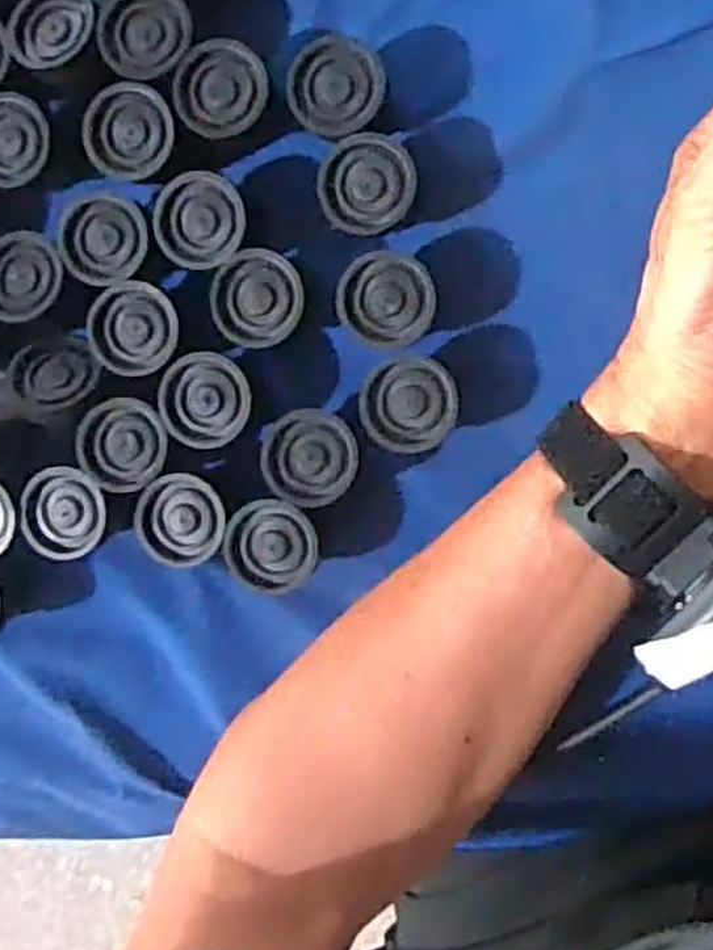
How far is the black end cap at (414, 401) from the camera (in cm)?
33.9
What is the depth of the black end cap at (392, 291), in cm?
34.0
